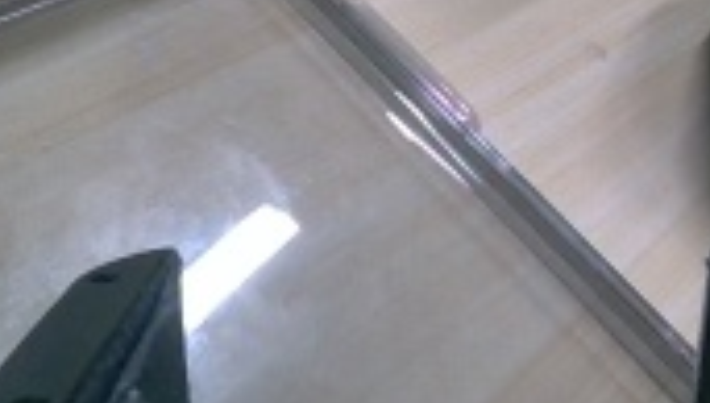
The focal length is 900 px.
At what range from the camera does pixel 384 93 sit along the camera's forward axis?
0.621 feet

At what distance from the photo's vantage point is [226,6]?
18.7cm

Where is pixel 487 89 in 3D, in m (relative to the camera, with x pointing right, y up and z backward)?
(0.030, 0.025, -0.204)

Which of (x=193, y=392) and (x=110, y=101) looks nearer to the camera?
(x=193, y=392)

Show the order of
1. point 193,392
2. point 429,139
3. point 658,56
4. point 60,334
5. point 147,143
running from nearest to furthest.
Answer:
point 60,334 → point 193,392 → point 147,143 → point 429,139 → point 658,56

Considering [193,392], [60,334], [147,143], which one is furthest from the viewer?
[147,143]

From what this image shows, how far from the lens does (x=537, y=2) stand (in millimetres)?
227

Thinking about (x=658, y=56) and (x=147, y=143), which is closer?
(x=147, y=143)

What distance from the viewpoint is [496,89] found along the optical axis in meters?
0.205

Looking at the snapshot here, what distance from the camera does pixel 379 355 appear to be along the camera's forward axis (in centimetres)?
15.5

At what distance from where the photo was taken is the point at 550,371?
0.542 feet

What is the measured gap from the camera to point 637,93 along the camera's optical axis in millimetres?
221

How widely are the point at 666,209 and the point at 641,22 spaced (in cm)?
6.0

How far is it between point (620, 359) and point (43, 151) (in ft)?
0.370

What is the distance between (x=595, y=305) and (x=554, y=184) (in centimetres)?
3.0

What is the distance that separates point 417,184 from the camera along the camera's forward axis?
179mm

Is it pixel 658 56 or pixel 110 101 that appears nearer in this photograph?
pixel 110 101

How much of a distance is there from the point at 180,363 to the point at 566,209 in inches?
4.39

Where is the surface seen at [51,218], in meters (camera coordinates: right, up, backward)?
(-0.050, -0.003, -0.148)

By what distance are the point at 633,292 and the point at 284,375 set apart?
7.6cm

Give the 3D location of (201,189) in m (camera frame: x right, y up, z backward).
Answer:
(-0.027, 0.002, -0.161)

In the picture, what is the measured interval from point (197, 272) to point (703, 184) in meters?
0.125

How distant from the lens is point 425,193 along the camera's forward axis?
0.587ft
